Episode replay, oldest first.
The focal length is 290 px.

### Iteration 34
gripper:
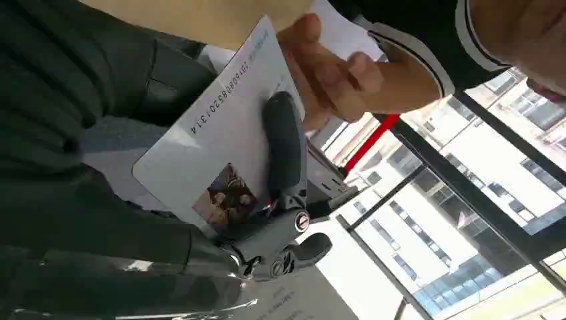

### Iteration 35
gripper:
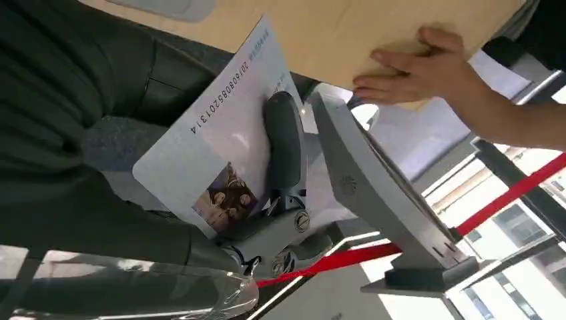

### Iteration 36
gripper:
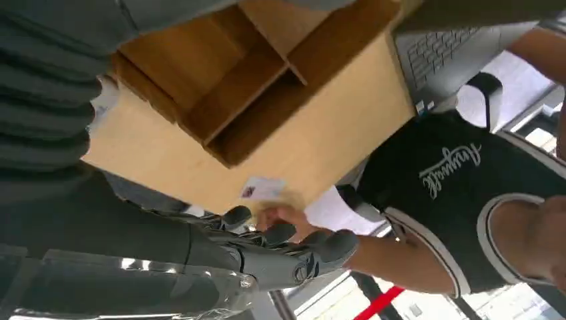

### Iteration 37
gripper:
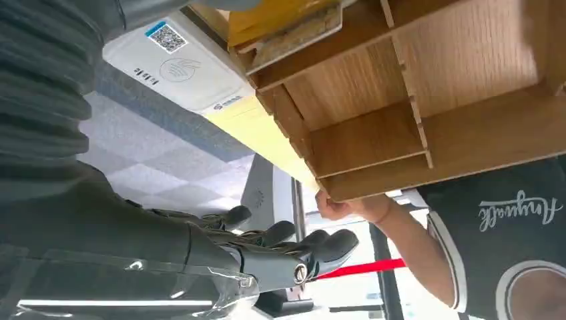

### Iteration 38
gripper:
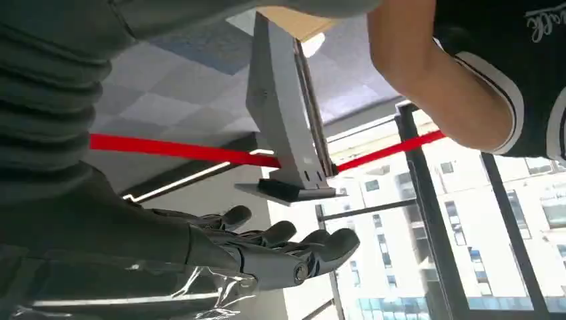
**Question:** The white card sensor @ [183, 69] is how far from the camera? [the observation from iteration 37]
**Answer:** approximately 26.4 centimeters

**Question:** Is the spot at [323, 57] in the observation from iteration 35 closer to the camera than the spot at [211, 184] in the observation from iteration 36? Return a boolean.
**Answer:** true

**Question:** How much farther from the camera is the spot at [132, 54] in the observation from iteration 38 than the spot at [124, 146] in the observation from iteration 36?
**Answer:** 131.9 centimeters

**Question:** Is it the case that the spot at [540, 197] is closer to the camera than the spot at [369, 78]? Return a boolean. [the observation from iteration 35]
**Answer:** false

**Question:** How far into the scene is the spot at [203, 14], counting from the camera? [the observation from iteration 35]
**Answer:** approximately 22.7 centimeters

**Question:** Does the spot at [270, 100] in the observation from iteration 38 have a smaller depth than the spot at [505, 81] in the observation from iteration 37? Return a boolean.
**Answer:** false

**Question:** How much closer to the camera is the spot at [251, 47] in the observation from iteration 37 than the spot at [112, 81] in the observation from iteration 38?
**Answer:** 166.8 centimeters

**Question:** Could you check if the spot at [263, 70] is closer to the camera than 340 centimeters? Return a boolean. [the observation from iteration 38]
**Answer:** true

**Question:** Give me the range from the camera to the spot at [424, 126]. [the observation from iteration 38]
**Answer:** approximately 332.6 centimeters

